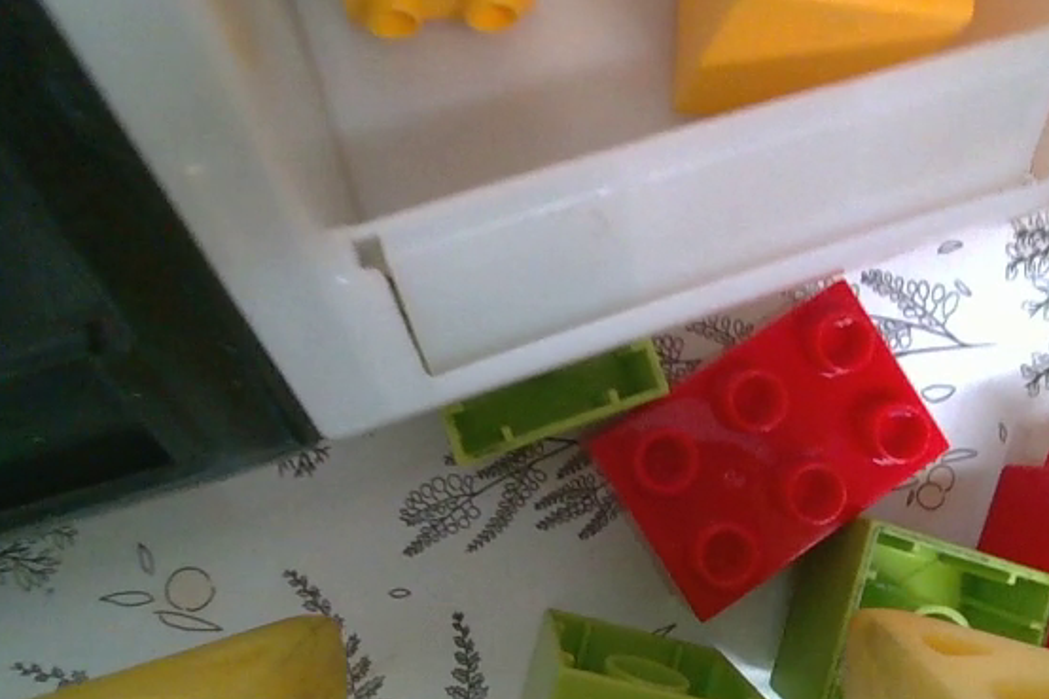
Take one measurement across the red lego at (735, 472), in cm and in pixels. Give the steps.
Actual span ~ 4.7 cm
Edge pixels: (643, 533), (898, 367)
Apparent span = sqrt((898 - 643)**2 + (533 - 367)**2) = 304 px
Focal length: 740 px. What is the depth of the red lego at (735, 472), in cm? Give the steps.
Distance from the camera = focal length * actual span / apparent span = 740 * 4.7 / 304 = 11.4 cm
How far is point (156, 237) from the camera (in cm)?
6.8
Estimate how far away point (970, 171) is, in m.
0.100
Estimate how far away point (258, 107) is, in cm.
6.6
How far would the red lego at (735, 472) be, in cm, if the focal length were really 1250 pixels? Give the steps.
Distance from the camera = focal length * actual span / apparent span = 1250 * 4.7 / 304 = 19.3 cm
